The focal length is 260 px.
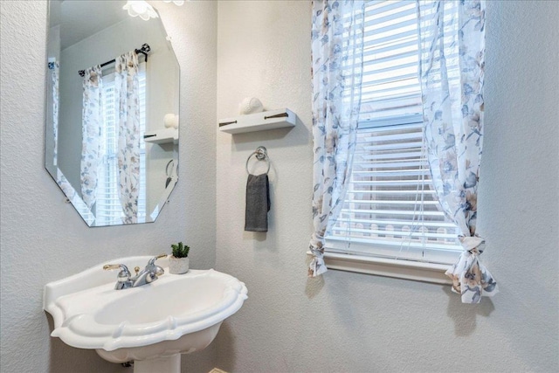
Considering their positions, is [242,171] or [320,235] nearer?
[320,235]

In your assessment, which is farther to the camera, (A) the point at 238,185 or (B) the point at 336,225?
(A) the point at 238,185

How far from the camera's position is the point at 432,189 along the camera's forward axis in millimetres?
1172

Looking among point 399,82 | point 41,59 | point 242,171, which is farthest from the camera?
point 242,171

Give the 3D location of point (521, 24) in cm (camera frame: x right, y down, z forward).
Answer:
(95, -64, 103)

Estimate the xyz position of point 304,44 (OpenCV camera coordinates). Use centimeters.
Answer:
(14, -78, 144)

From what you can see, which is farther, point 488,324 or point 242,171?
point 242,171

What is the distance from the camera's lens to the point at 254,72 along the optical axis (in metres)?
1.58

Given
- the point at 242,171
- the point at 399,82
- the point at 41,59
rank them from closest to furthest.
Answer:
1. the point at 41,59
2. the point at 399,82
3. the point at 242,171

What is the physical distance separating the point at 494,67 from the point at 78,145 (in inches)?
67.7

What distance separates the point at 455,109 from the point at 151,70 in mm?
1440

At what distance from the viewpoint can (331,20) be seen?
1297mm

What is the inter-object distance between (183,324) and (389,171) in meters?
1.06

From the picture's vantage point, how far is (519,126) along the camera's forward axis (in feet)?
3.35

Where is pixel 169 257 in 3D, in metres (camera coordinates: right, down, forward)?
(-0.55, 0.35, 1.29)

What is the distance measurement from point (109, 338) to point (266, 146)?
112cm

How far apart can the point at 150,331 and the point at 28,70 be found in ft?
3.19

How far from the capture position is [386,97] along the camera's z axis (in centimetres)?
127

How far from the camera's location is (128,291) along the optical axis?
1.04m

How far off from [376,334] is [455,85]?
1.16 m

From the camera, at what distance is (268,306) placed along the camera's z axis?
1517 mm

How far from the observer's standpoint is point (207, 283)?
3.97 feet

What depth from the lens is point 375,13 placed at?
1.28m
